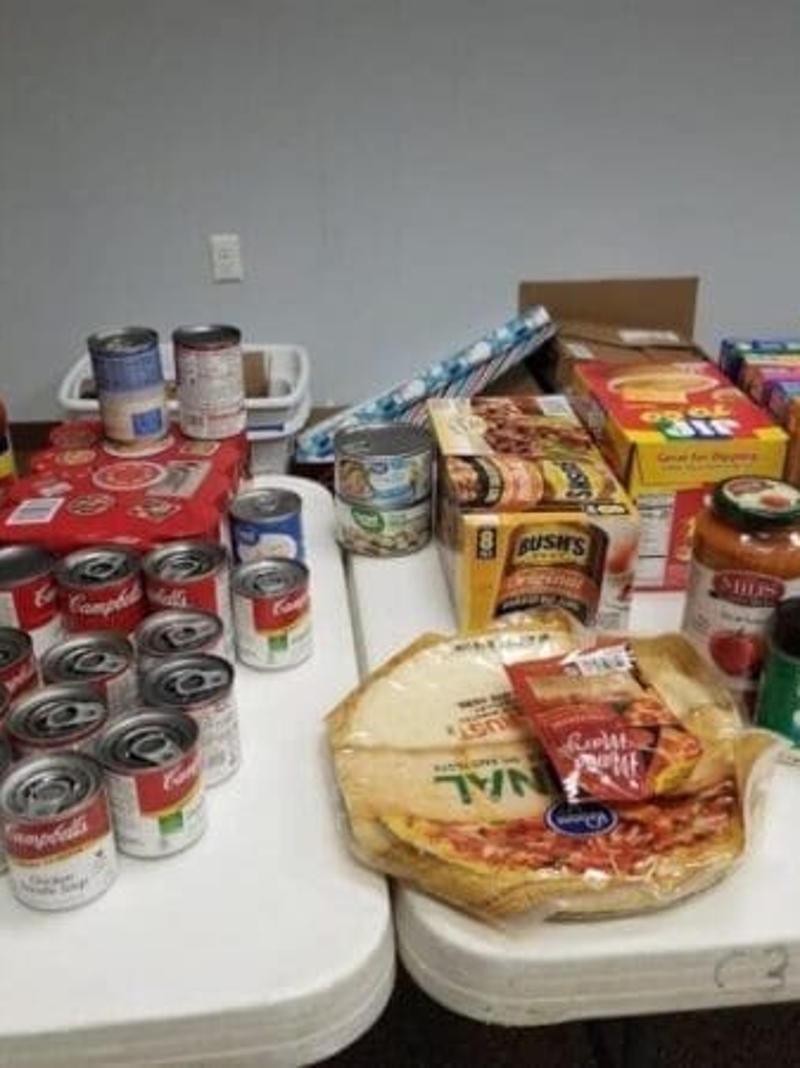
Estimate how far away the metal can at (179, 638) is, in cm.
93.4
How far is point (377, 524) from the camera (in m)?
1.242
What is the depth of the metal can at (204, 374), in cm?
126.9
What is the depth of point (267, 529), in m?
1.096
